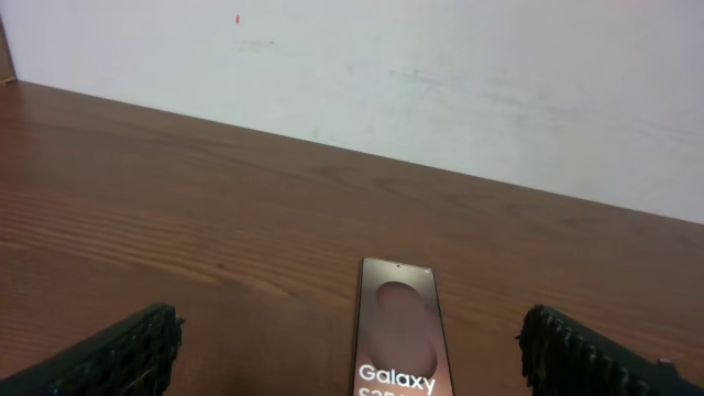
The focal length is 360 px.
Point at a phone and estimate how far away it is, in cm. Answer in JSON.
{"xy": [402, 362], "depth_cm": 27.1}
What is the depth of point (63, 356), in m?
0.064
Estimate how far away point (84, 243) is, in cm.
31.5
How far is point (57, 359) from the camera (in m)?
0.063
